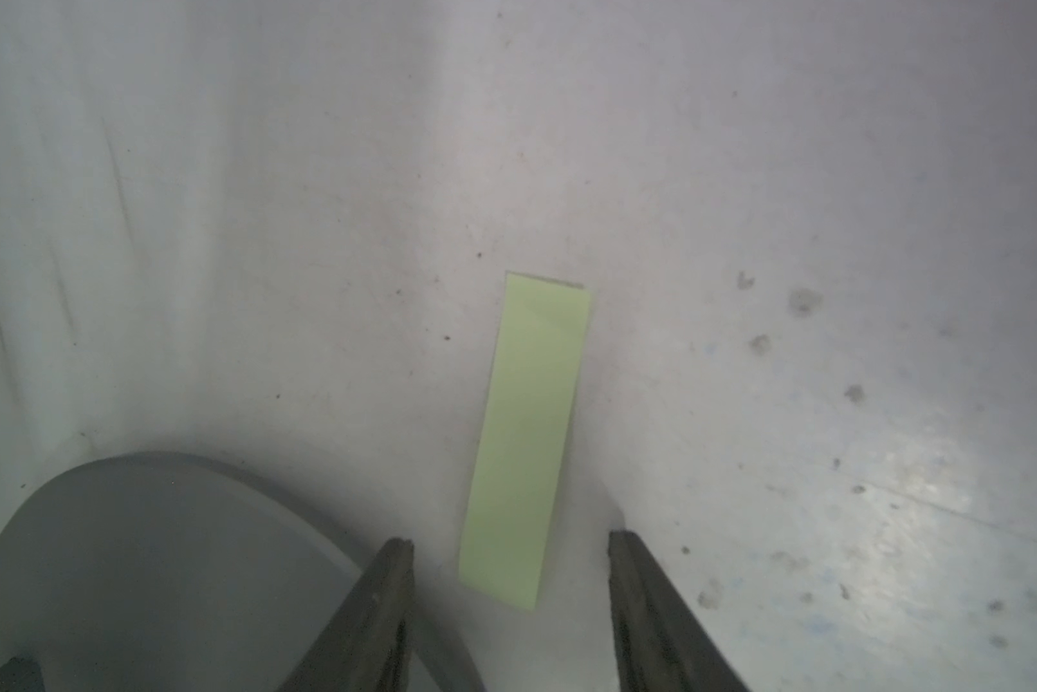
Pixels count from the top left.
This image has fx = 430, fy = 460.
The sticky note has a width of 0.019 m.
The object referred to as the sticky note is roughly 0.072 m long.
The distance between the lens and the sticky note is 0.096 m.
